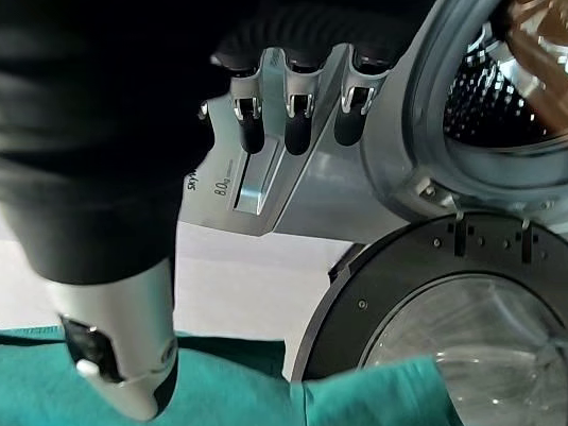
Prompt: In three-dimensional space, how far apart are the surface at (x=395, y=36) and the surface at (x=398, y=244) (m)?
Response: 0.294

Prompt: Which lies at a shorter distance from the camera: the surface at (x=395, y=36) or the surface at (x=488, y=241)?
Response: surface at (x=395, y=36)

Prompt: What's the depth to the surface at (x=269, y=196) (m)?
Response: 0.347

Prompt: Estimate the distance between the camera and the surface at (x=522, y=304). I need it in m.
Response: 0.393

Prompt: Would you say the surface at (x=398, y=244) is behind the surface at (x=211, y=102), depth-wise, from the camera's view? Reply YES or NO.
Response: YES

Prompt: Has the surface at (x=58, y=344) got more than 0.5 meters of space between it and the camera? Reply YES or NO.
Response: NO

